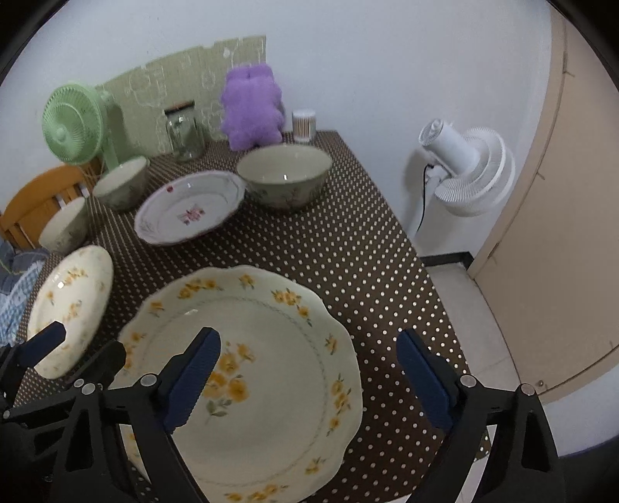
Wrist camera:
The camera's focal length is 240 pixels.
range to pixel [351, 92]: 49.6 centimeters
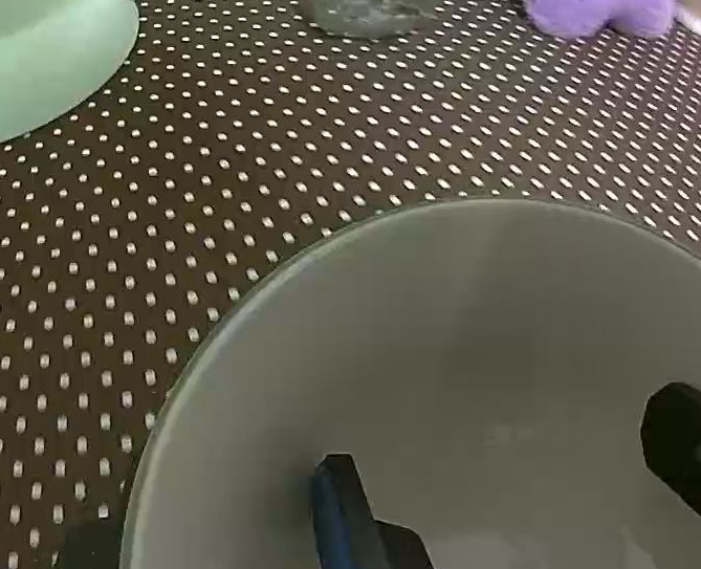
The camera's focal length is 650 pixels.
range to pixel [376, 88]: 32.1 centimeters
